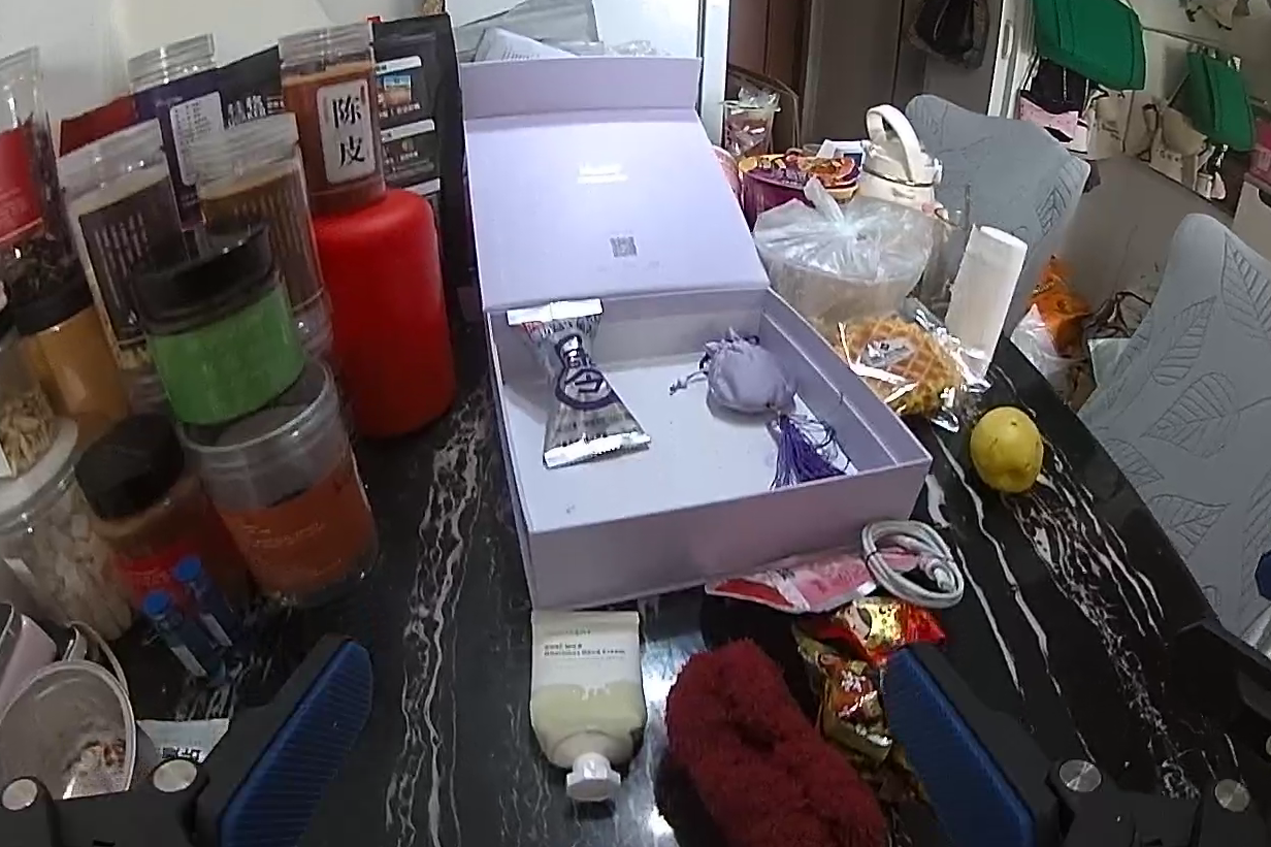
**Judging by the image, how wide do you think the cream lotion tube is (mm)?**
49 mm

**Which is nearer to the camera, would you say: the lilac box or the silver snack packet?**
It's the silver snack packet.

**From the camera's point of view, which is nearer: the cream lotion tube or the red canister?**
The cream lotion tube is the nearer one.

